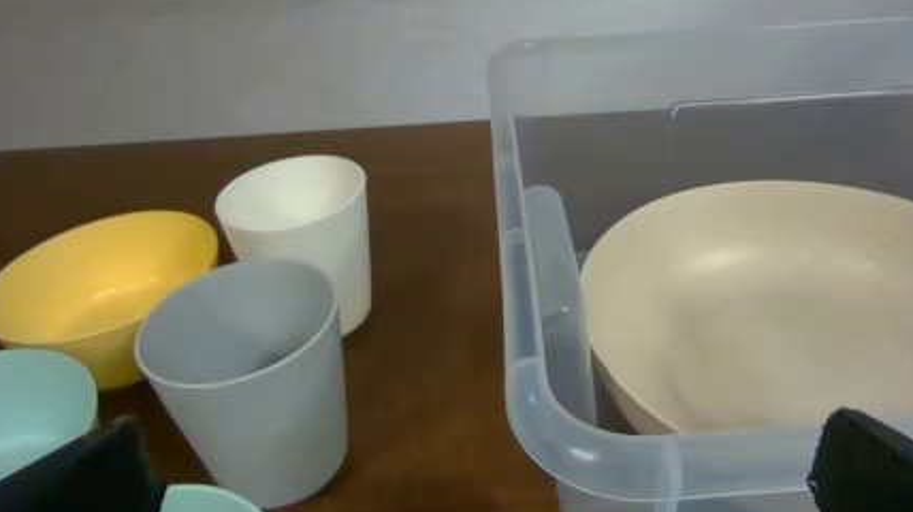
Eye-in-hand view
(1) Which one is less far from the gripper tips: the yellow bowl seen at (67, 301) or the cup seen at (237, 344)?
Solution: cup
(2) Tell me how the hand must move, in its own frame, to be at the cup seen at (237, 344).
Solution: left 11.0 cm, then down 11.3 cm, then forward 17.1 cm
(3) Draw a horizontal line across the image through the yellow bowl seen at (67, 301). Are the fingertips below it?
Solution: yes
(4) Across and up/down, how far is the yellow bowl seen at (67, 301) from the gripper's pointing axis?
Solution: left 24.7 cm, then down 15.2 cm
